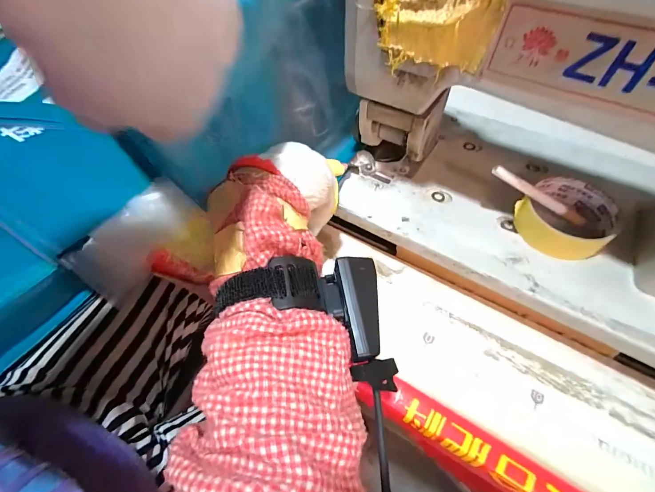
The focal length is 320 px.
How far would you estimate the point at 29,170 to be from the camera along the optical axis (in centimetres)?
42.5

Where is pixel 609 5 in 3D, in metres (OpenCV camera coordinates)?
(0.157, -0.134, 0.177)

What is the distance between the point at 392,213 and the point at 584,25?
195mm

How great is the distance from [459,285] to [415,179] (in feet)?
0.419

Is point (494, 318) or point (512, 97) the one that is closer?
point (512, 97)

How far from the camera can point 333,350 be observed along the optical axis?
17.0 centimetres

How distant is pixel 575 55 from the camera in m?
0.199

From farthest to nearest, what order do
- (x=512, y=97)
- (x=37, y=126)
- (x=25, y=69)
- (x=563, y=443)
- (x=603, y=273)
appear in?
1. (x=25, y=69)
2. (x=37, y=126)
3. (x=603, y=273)
4. (x=563, y=443)
5. (x=512, y=97)

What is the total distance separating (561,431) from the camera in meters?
0.265

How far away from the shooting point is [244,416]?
14.3cm

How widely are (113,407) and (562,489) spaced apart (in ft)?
1.413

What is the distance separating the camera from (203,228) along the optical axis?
378mm

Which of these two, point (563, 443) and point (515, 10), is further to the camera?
point (563, 443)

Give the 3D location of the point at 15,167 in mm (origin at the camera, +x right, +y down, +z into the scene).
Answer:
(-420, -105, 429)

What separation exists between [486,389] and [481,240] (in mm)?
136

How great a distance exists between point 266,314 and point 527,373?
263 millimetres

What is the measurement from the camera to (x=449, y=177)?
1.216 ft

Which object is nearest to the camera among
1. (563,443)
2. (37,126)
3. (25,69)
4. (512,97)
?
(512,97)

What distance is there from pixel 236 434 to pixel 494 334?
272 millimetres

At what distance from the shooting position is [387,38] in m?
0.241

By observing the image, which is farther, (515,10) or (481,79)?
(481,79)

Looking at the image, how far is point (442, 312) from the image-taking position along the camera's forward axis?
328 millimetres

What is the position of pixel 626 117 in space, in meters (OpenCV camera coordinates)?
(0.192, -0.083, 0.205)
